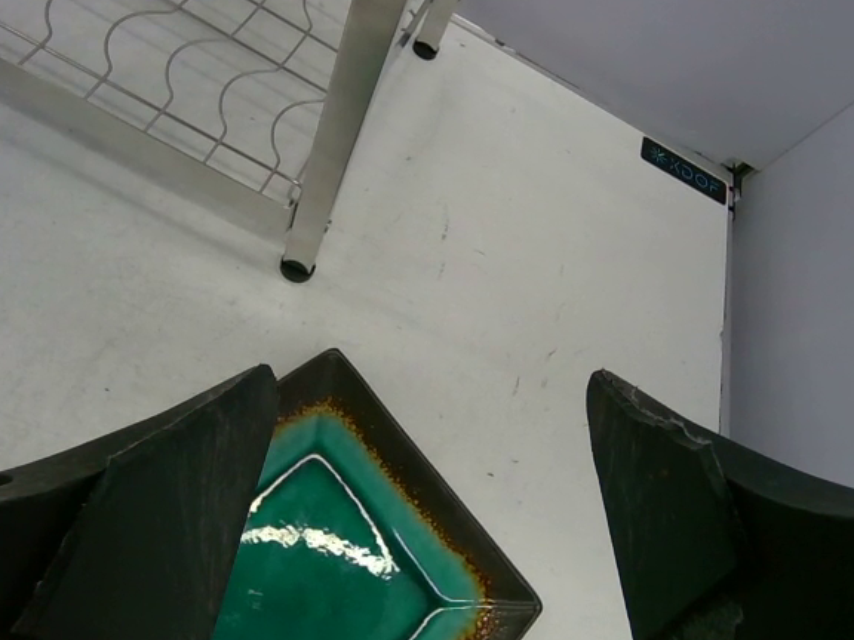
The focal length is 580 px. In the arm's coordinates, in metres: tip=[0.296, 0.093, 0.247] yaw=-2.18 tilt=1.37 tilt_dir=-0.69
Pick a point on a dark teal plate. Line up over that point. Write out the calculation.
Dark teal plate: pixel (366, 568)
Where the gripper would land: (306, 506)
Error right in the image: about 0.038 m
Error up in the image: about -0.032 m
Image right, in the arm's axes = (cos(yaw), sin(yaw)) = (cos(-2.18), sin(-2.18)) = (-0.572, -0.820)
Image up, in the arm's axes = (-sin(yaw), cos(yaw)) = (0.820, -0.572)
Move = error right * image right + error up * image up = 0.038 * (-0.572, -0.820) + (-0.032) * (0.820, -0.572) = (-0.048, -0.013) m
New position = tip + move = (0.296, 0.093) + (-0.048, -0.013) = (0.248, 0.080) m
Length of the move = sqrt((-0.048)^2 + (-0.013)^2) = 0.050 m
Lined up already (within 0.02 m)? 0.050 >= 0.02, so no
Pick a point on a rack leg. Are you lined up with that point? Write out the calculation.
Rack leg: pixel (353, 65)
Where the gripper would land: (306, 506)
Error right in the image: about -0.024 m, after correcting for the viewing angle (in raw pixels, the point is right of the landing spot)
Error up in the image: about 0.149 m
Image right, in the arm's axes = (cos(yaw), sin(yaw)) = (cos(-2.18), sin(-2.18)) = (-0.572, -0.820)
Image up, in the arm's axes = (-sin(yaw), cos(yaw)) = (0.820, -0.572)
Move = error right * image right + error up * image up = -0.024 * (-0.572, -0.820) + 0.149 * (0.820, -0.572) = (0.136, -0.066) m
New position = tip + move = (0.296, 0.093) + (0.136, -0.066) = (0.432, 0.027) m
Length of the move = sqrt(0.136^2 + (-0.066)^2) = 0.151 m
Lined up (within 0.02 m)? 0.151 >= 0.02, so no
